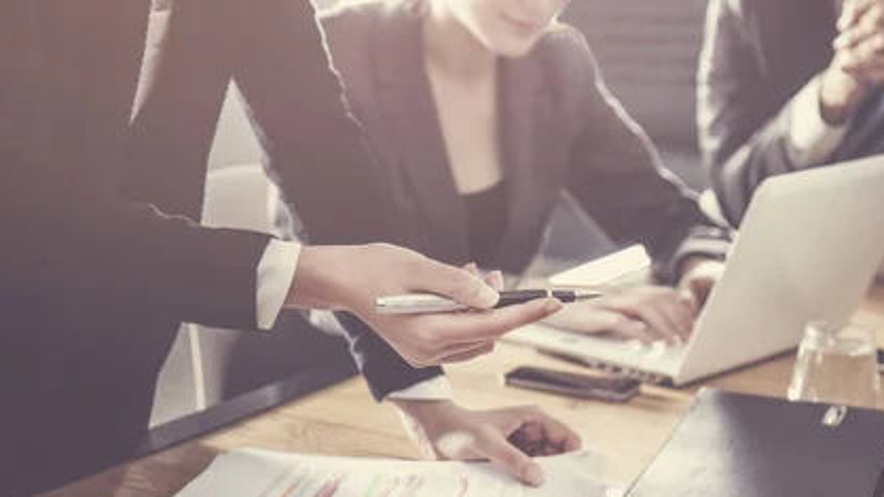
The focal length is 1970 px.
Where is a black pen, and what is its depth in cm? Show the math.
Position in the image: (457, 307)
Opposite edges: (377, 307), (601, 295)
Size in pixels = √((601 − 377)² + (307 − 295)²) = 224 px
True size ≈ 13.1 cm
Distance = focal length × true size ÷ size in pixels = 1970 × 13.1 ÷ 224 = 115.2 cm
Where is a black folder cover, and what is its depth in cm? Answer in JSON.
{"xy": [821, 479], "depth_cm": 120.5}
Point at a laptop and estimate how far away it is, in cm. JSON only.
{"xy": [772, 273], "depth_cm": 147.3}
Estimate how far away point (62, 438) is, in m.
1.430
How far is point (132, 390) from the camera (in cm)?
149.6
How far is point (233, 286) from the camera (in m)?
1.201
